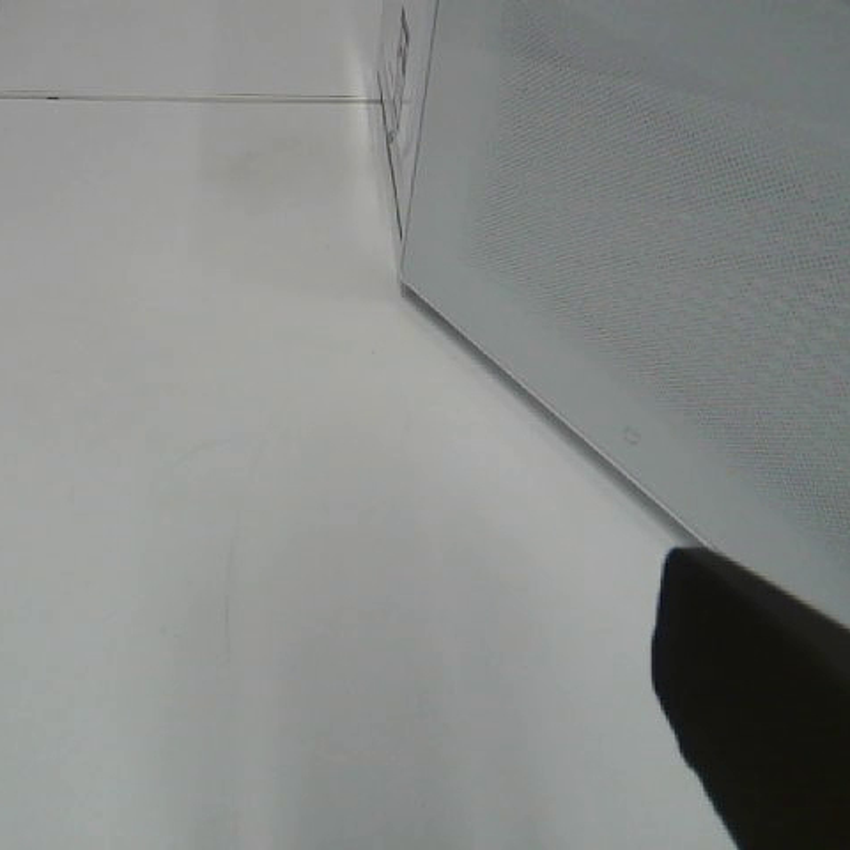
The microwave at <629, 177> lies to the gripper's right.
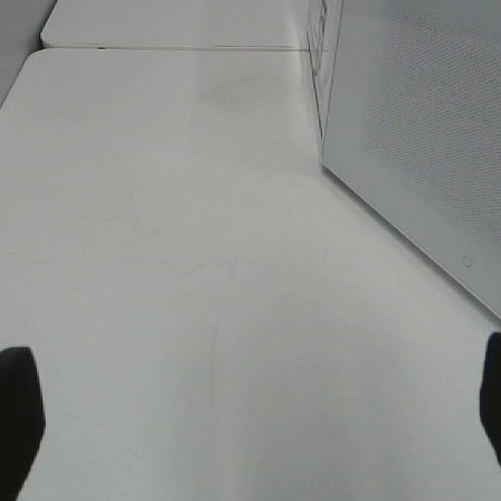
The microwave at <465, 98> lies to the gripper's right.
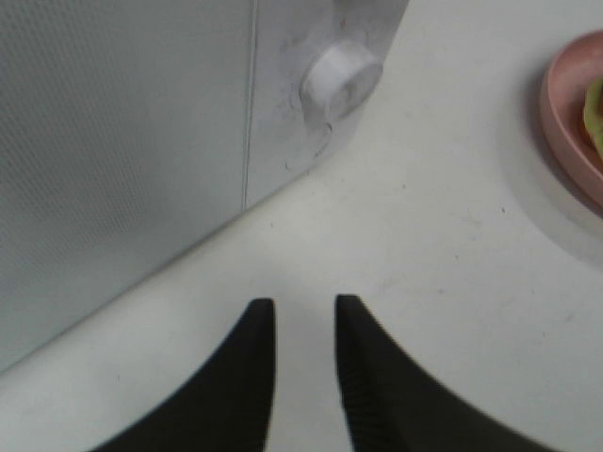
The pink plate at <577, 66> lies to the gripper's right.
